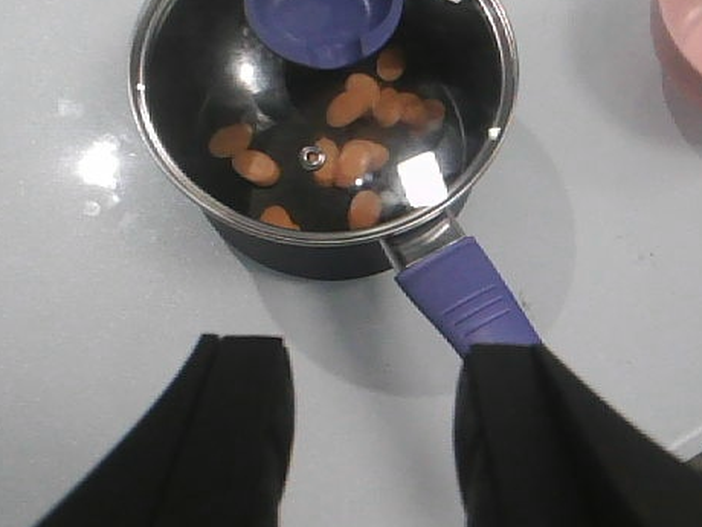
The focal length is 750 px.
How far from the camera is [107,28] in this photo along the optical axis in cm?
43.4

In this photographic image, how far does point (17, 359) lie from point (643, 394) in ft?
1.014

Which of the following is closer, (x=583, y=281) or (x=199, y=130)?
(x=199, y=130)

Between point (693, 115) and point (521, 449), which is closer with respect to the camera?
point (521, 449)

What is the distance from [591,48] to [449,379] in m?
0.213

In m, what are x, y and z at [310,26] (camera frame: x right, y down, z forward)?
(-0.016, -0.091, 0.283)

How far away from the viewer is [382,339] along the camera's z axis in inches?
15.03

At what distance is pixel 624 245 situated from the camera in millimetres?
395

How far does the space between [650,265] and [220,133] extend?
9.29 inches

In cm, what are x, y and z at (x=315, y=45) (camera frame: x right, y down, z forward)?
(-1.4, -8.3, 28.0)

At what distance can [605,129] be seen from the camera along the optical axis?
1.360ft

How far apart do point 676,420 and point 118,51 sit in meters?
0.359

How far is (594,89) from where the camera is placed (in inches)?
16.61

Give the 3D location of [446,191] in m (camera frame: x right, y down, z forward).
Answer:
(0.040, -0.030, 0.311)

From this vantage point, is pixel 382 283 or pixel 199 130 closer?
pixel 199 130

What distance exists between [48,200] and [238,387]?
13.44 inches

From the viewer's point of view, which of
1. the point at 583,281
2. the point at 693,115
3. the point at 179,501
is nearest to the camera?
the point at 179,501

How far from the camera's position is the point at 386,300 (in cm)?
38.7

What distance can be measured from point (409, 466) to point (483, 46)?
20.1 centimetres

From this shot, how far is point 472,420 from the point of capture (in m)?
0.101

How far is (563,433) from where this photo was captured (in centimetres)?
9.3

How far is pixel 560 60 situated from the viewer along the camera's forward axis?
42.7 cm

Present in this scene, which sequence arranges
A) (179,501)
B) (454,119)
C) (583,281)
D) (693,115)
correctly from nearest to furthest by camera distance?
1. (179,501)
2. (454,119)
3. (583,281)
4. (693,115)
